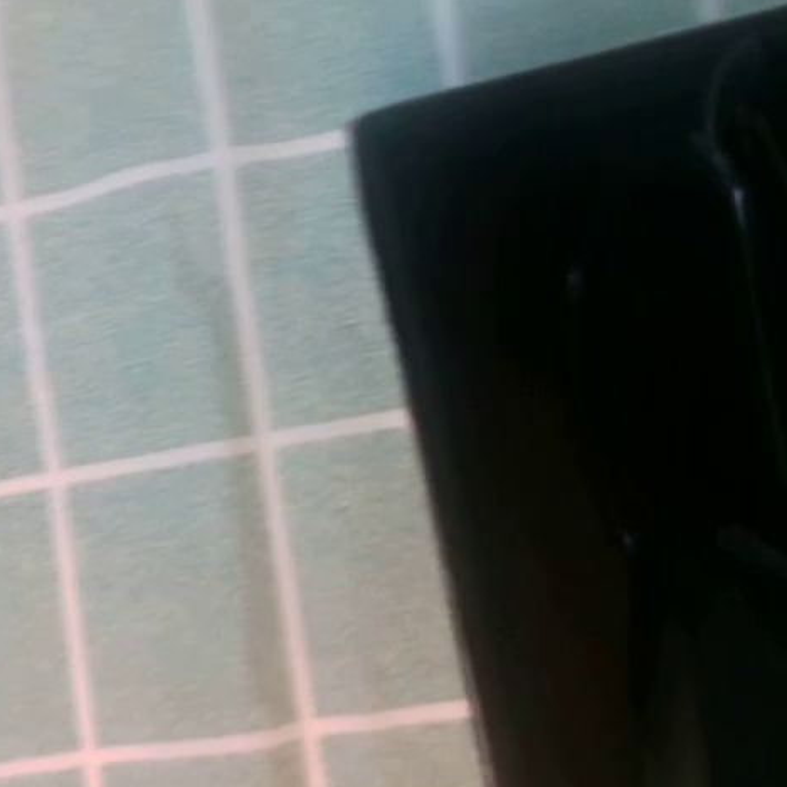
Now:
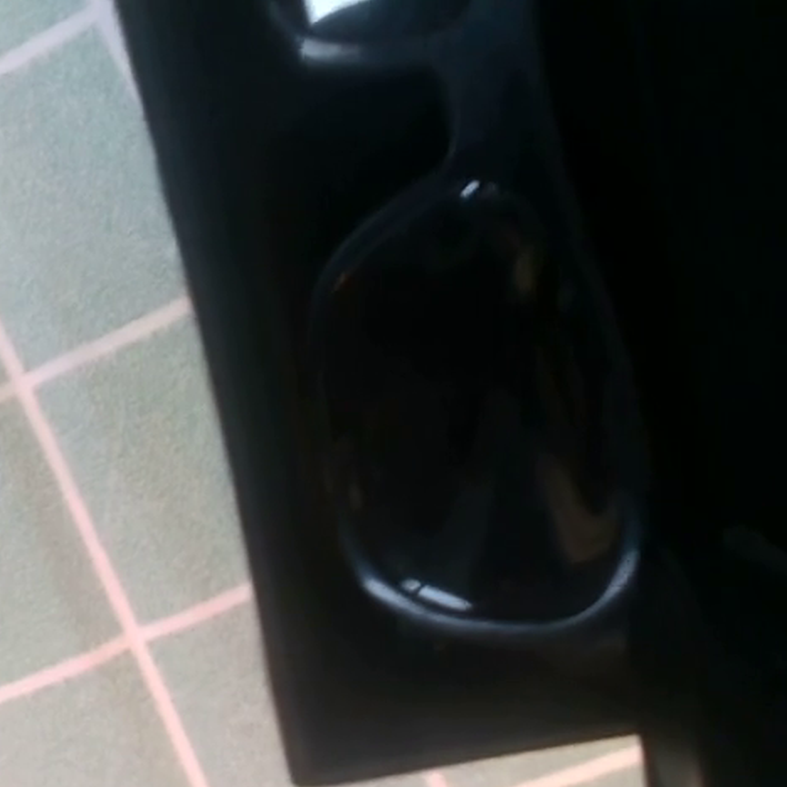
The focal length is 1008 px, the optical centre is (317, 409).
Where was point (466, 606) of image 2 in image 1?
out of view
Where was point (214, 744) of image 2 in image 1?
out of view
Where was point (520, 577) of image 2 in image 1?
out of view
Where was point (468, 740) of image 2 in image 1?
out of view
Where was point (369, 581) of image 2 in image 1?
out of view
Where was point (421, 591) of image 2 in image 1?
out of view
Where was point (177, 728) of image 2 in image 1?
out of view
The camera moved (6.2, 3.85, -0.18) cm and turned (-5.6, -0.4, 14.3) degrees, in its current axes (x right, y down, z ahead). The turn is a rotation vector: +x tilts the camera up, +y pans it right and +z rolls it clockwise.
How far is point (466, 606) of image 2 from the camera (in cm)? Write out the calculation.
In image 1: out of view, so can't triangulate
Depth by eye ≈ 12.8 cm
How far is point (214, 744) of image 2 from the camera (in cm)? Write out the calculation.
In image 1: out of view, so can't triangulate
Depth by eye ≈ 17.4 cm
